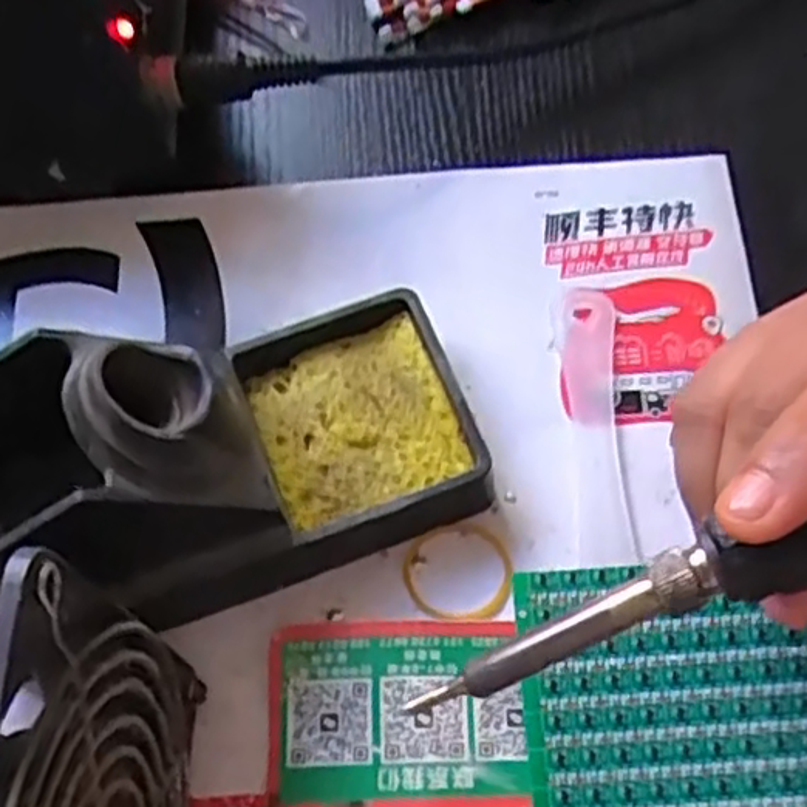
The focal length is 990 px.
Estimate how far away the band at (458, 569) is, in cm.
29.6
